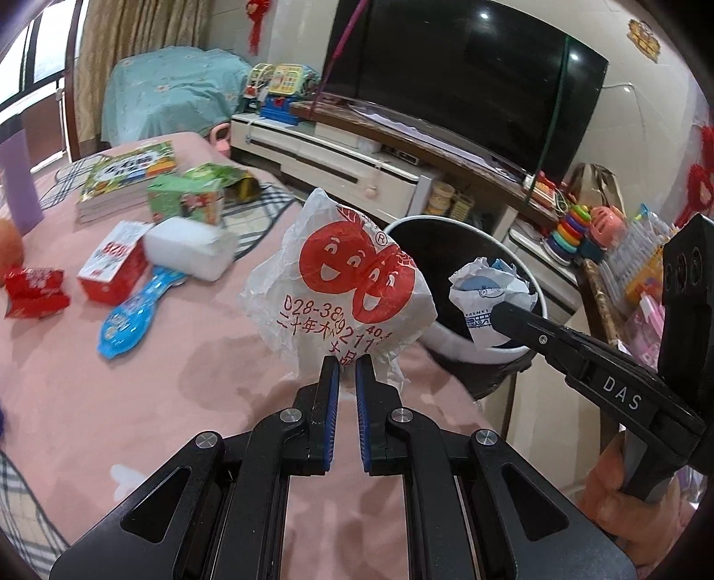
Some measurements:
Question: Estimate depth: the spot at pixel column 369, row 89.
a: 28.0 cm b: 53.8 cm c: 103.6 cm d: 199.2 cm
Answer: c

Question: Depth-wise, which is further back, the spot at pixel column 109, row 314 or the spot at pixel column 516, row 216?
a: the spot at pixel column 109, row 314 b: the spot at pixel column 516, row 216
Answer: b

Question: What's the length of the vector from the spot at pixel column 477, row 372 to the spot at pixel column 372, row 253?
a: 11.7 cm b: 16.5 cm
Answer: b

